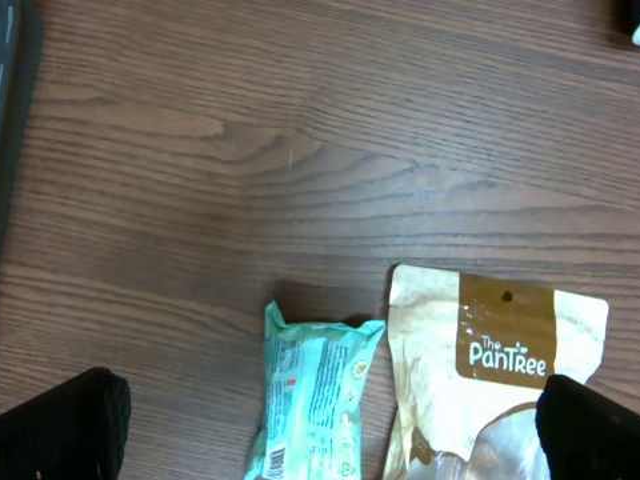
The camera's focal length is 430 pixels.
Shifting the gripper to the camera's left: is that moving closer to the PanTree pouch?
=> No
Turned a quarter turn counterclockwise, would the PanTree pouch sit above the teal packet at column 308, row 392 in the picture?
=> Yes
